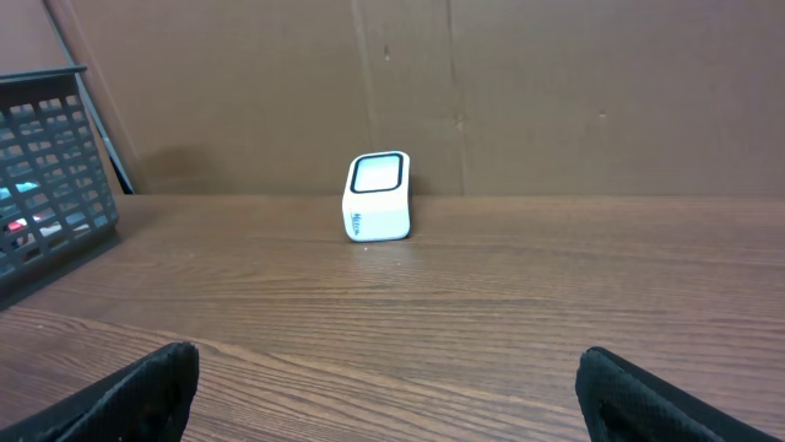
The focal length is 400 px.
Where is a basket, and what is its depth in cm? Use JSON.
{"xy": [58, 210], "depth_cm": 57.5}
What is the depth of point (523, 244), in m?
0.481
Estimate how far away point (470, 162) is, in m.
0.622
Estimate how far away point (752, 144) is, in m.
0.478
